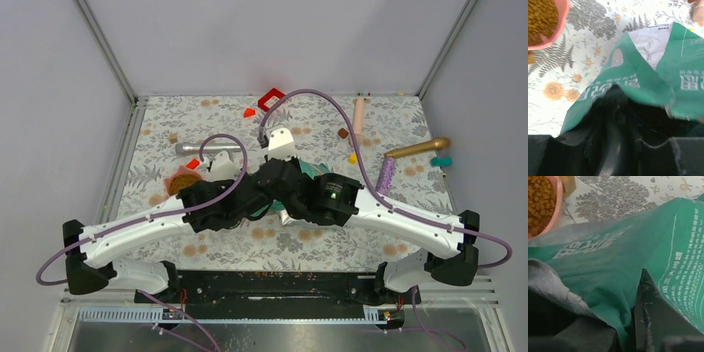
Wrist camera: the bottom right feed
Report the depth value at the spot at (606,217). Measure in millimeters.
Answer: 452mm
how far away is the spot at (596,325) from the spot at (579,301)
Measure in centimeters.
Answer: 1.3cm
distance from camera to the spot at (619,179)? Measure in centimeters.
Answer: 46.1cm
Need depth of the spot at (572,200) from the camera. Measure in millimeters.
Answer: 453mm
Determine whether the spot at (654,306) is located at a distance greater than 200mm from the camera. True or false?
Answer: false
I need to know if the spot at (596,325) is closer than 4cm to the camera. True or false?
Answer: false
